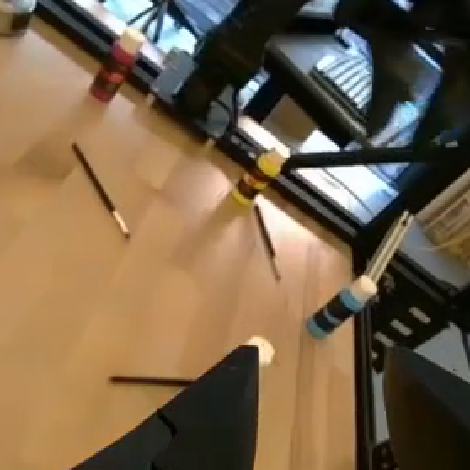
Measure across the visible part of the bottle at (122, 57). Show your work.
True size ~ 10.1 cm
Edge pixels: (99, 98), (138, 31)
Apparent size = sqrt((138 - 99)**2 + (98 - 31)**2) = 78 px
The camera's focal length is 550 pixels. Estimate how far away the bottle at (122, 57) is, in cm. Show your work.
Depth = focal length * true size / apparent size = 550 * 10.1 / 78 = 71.2 cm
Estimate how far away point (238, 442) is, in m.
0.08
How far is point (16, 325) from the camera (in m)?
0.44
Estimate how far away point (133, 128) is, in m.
0.73
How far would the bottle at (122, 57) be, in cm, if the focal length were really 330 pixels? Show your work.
Depth = focal length * true size / apparent size = 330 * 10.1 / 78 = 42.7 cm
